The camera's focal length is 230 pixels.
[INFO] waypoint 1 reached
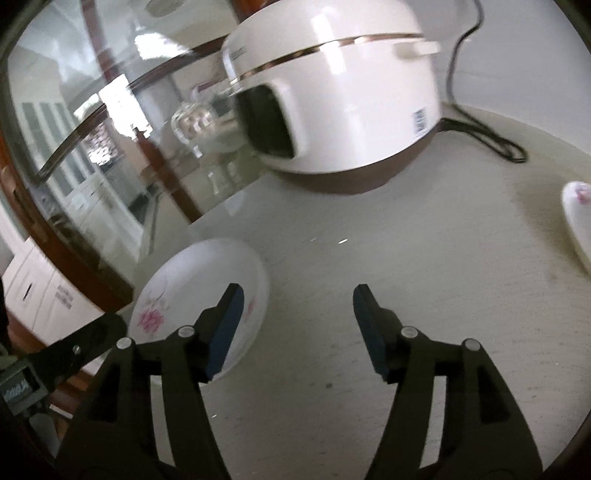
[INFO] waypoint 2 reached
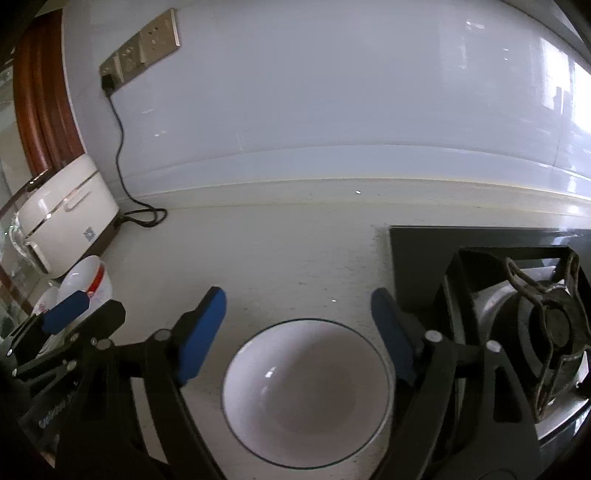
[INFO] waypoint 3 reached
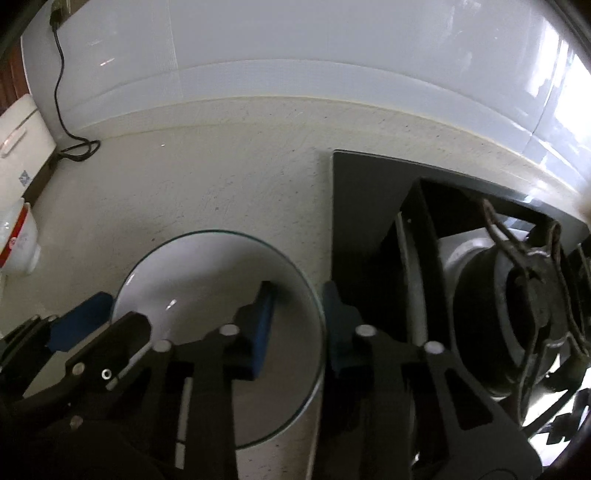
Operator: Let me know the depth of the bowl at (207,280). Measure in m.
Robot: 0.127 m
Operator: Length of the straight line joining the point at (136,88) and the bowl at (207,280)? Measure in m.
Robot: 0.330 m
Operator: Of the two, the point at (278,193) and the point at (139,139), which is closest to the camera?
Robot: the point at (278,193)
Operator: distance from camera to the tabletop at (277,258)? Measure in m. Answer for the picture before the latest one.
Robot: 0.276 m
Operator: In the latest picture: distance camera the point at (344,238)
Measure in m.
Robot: 0.171 m
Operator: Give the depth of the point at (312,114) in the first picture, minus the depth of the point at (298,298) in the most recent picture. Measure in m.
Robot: 0.062 m
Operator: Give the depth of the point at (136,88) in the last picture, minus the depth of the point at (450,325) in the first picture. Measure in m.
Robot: 0.121 m
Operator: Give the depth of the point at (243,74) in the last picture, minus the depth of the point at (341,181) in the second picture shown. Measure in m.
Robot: -0.093 m
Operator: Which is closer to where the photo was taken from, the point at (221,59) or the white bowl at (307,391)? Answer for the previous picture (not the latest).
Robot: the white bowl at (307,391)
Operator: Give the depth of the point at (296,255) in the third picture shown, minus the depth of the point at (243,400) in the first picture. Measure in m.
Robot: 0.052 m
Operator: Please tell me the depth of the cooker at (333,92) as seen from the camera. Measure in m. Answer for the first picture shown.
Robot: 0.152 m
